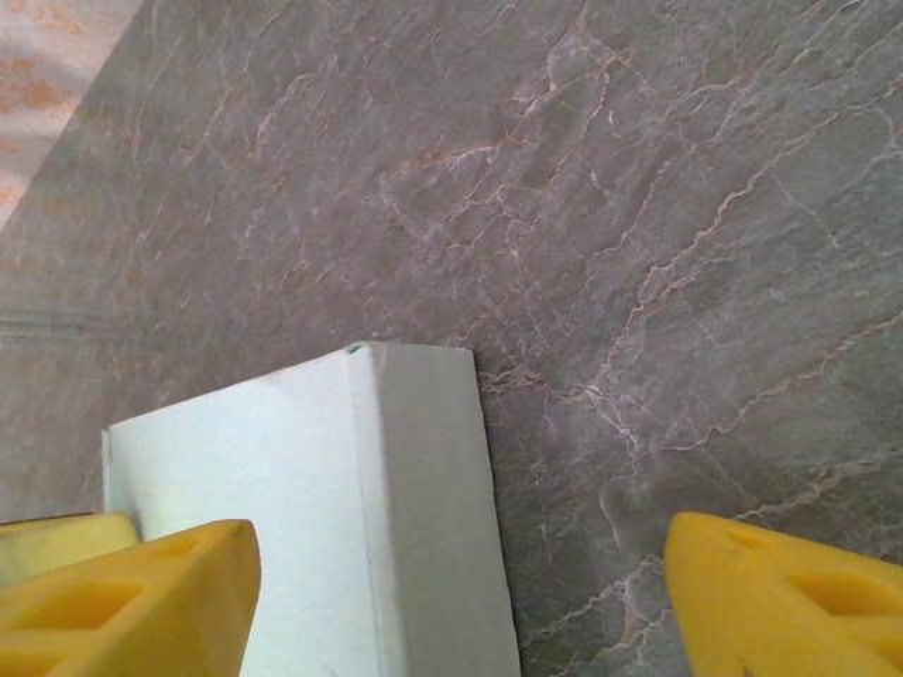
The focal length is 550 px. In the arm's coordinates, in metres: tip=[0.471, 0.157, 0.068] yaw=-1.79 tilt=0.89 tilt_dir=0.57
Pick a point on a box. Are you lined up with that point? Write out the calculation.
Box: at (256, 481)
Spot straight below the gripper: (590, 503)
Offset right in the picture ≈ -0.075 m
Offset up in the picture ≈ 0.003 m
Picture right, in the arm's axes = (cos(yaw), sin(yaw)) = (cos(-1.79), sin(-1.79)) = (-0.217, -0.976)
Picture up, in the arm's axes = (-sin(yaw), cos(yaw)) = (0.976, -0.217)
Move = offset right · picture right + offset up · picture up = -0.075 · (-0.217, -0.976) + 0.003 · (0.976, -0.217) = (0.019, 0.073) m
New position = tip + move = (0.471, 0.157) + (0.019, 0.073) = (0.490, 0.230) m
Distance to move = √(0.019² + 0.073²) = 0.075 m
Lined up (within 0.02 m)? 0.075 ≥ 0.02, so no
